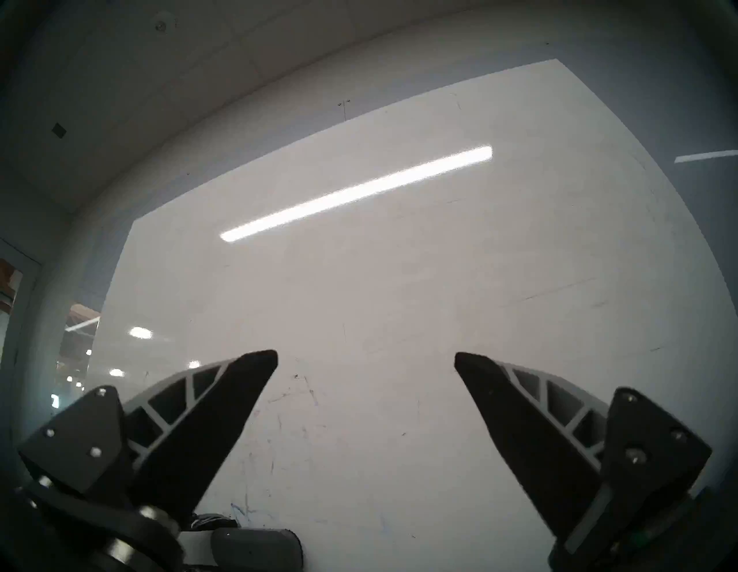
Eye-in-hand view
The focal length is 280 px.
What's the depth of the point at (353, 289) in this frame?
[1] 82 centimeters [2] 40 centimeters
2
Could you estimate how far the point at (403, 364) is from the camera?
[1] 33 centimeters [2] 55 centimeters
1
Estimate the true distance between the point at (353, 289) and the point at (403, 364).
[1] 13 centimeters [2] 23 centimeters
1
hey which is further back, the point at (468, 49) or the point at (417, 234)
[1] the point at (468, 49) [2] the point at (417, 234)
1
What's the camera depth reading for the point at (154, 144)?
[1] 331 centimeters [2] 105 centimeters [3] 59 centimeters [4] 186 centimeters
4
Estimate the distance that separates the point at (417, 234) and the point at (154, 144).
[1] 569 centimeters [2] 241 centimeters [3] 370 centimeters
2
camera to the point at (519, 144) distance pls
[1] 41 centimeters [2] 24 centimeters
1
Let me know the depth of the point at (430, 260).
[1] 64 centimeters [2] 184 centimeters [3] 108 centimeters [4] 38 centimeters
4
